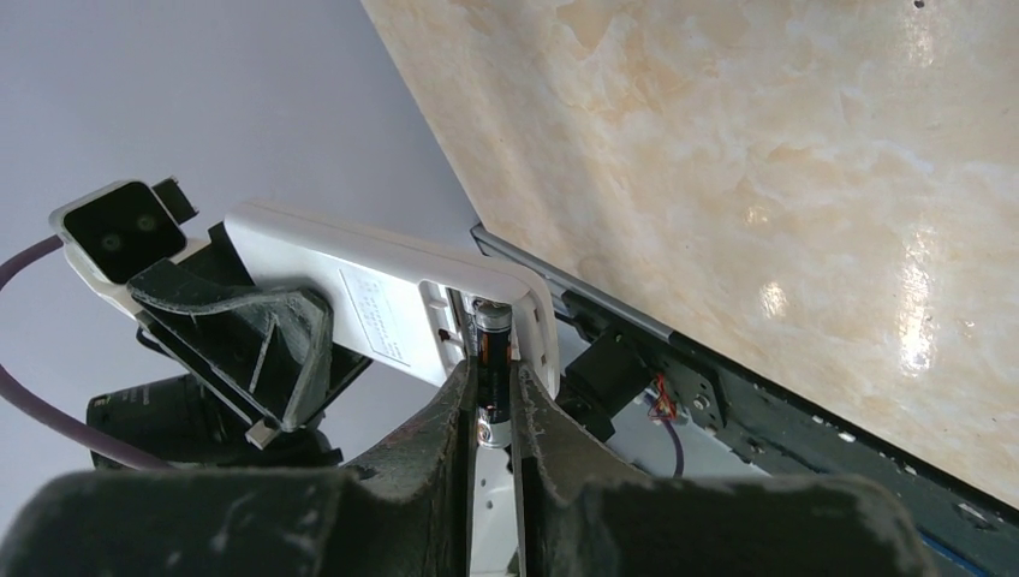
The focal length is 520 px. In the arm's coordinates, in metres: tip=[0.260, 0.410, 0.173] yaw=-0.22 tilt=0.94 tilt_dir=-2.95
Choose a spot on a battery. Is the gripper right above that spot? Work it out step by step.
Battery: pixel (490, 338)
Where the gripper would land: (838, 99)
Error right in the picture ≈ -0.003 m
Error up in the picture ≈ 0.014 m (as if seen from straight overhead; perspective puts the point's pixel below the landing spot)
Picture right, in the arm's axes = (cos(yaw), sin(yaw)) = (cos(-0.22), sin(-0.22)) = (0.976, -0.218)
Picture up, in the arm's axes = (-sin(yaw), cos(yaw)) = (0.218, 0.976)
Move = error right × picture right + error up × picture up = -0.003 × (0.976, -0.218) + 0.014 × (0.218, 0.976) = (0.000, 0.014) m
Goal = tip + move = (0.260, 0.410) + (0.000, 0.014) = (0.260, 0.424) m
Length of the move = √(0.000² + 0.014²) = 0.014 m
Lined up (within 0.02 m)? 0.014 < 0.02, so yes
